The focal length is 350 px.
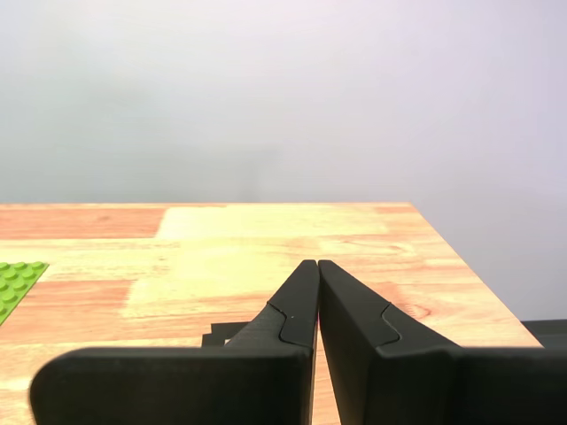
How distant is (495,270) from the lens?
4.260ft

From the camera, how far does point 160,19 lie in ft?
2.774

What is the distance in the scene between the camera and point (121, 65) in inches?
34.72

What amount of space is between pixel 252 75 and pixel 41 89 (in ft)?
1.773

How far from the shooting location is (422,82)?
0.970 metres

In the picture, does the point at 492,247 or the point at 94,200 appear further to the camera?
the point at 492,247

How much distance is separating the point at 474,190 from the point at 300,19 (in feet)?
2.491

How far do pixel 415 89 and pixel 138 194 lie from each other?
860 millimetres

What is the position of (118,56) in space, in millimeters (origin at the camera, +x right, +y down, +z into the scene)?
(-430, -393, 871)

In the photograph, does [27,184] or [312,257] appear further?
[27,184]

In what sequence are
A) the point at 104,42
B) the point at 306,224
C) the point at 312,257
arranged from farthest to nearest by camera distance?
the point at 104,42 > the point at 306,224 > the point at 312,257

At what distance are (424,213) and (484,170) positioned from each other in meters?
0.226

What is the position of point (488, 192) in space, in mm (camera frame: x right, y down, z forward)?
(656, -66, 1143)

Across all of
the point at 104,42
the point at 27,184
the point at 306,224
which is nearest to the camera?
the point at 306,224

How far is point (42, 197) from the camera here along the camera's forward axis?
102.1 cm

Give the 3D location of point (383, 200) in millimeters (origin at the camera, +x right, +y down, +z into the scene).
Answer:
(304, -39, 1132)

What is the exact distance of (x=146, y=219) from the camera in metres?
0.460

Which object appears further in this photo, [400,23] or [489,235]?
[489,235]

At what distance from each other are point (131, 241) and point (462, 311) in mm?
370

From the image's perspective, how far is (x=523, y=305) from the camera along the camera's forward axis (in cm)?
139.4

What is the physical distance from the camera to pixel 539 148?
108.1 centimetres

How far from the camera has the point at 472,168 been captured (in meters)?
1.101
